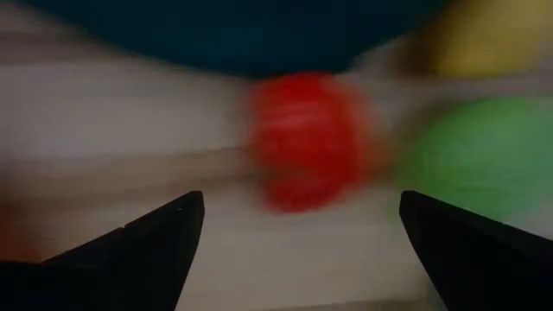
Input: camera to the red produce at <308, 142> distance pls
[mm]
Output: 106 millimetres.
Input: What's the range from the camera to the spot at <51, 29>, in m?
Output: 0.122 metres.
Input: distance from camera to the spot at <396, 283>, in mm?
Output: 163 millimetres.
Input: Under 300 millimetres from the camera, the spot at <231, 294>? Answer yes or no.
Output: Yes.
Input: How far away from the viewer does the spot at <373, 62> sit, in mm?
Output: 138 millimetres.
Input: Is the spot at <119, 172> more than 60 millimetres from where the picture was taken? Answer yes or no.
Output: Yes.
